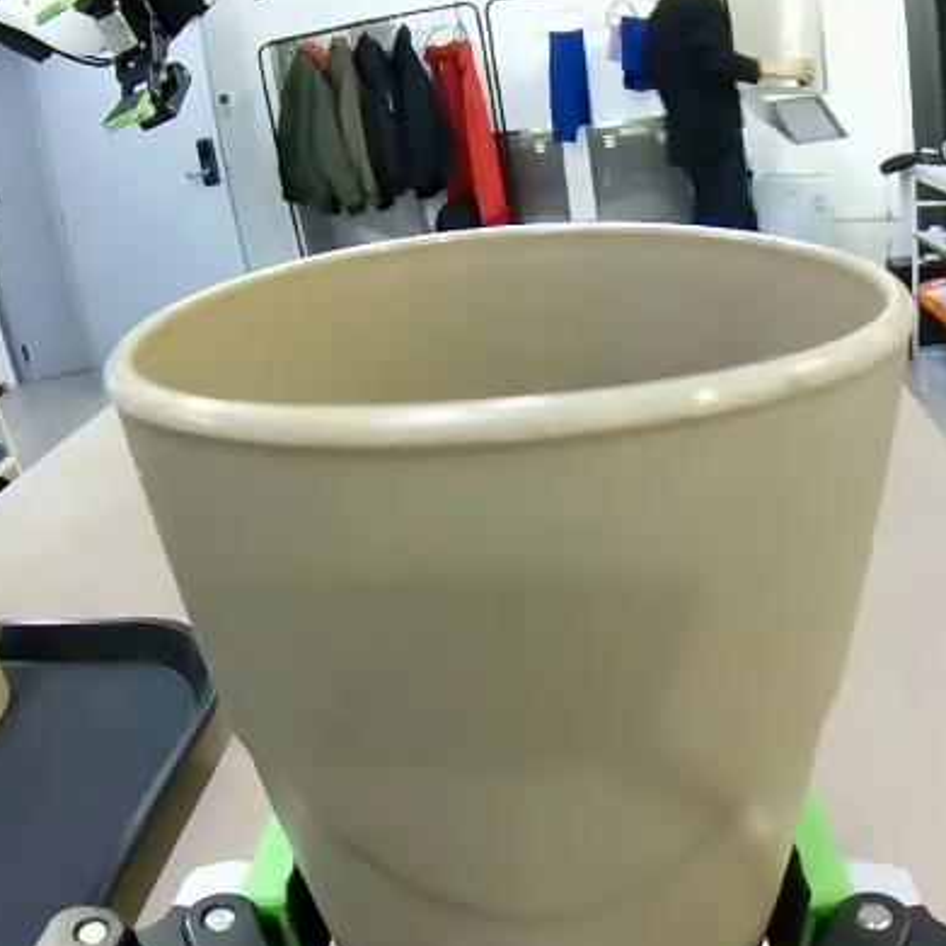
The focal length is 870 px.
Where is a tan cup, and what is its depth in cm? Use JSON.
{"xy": [516, 502], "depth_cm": 5.8}
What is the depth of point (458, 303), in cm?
11.9
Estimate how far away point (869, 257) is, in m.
3.600
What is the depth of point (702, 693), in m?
0.069
